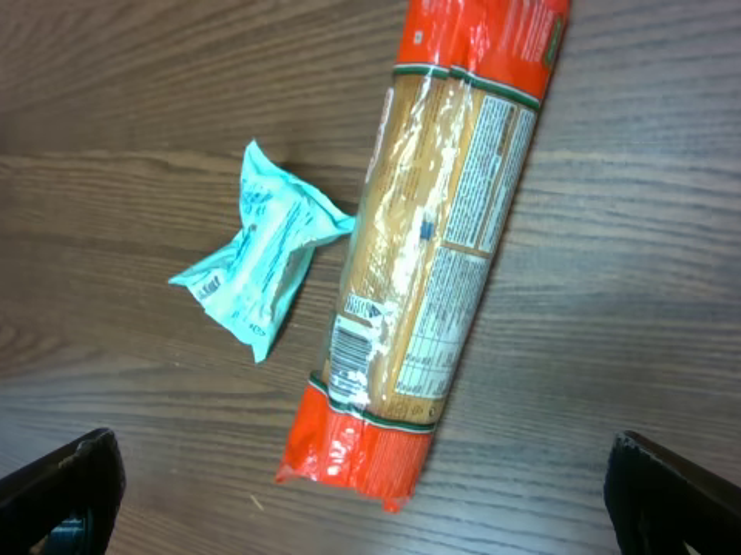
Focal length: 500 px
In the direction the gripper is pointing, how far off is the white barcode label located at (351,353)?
Around 15.5 centimetres
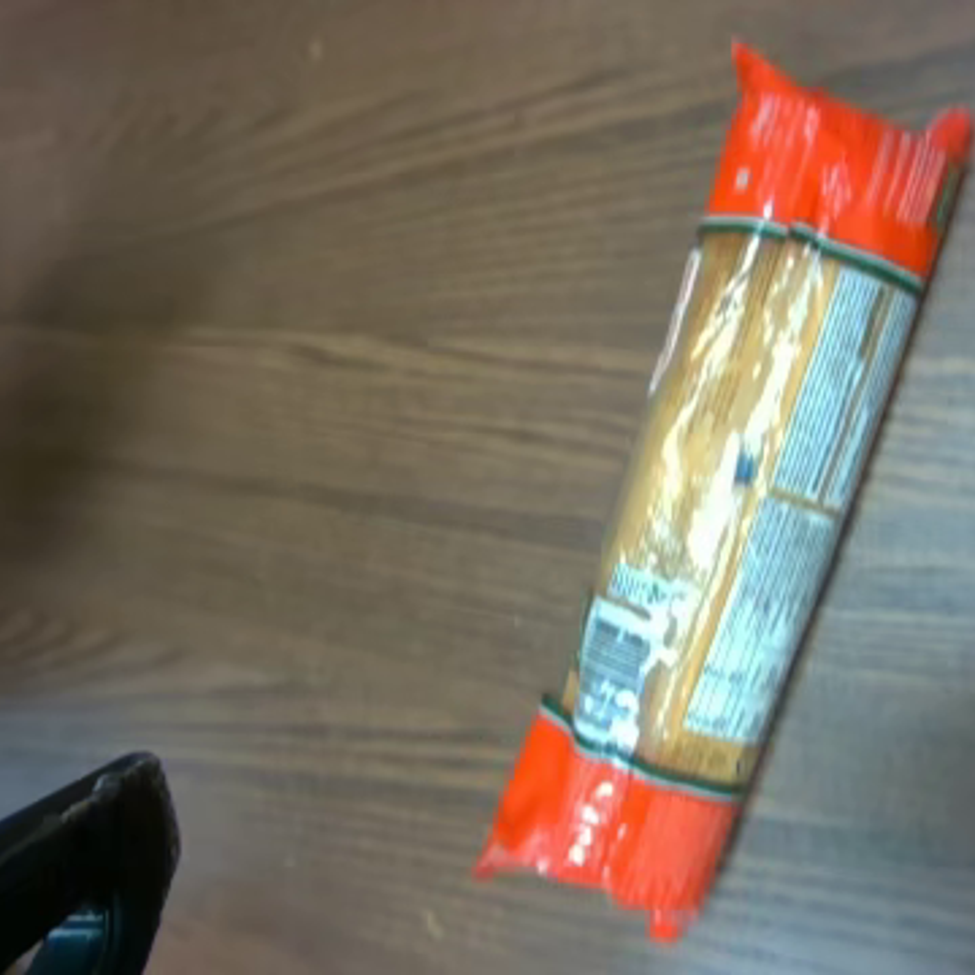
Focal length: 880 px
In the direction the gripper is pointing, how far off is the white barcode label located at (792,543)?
Around 18.4 centimetres
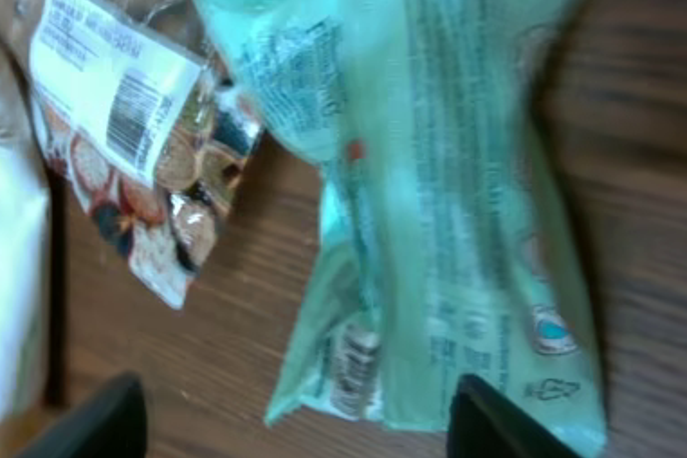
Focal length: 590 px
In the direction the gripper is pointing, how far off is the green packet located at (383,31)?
Around 3.9 centimetres
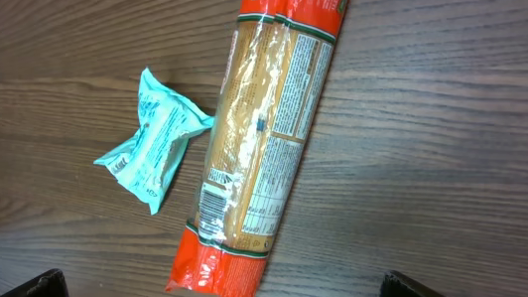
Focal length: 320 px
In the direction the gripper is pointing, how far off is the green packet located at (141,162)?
Around 21.4 centimetres
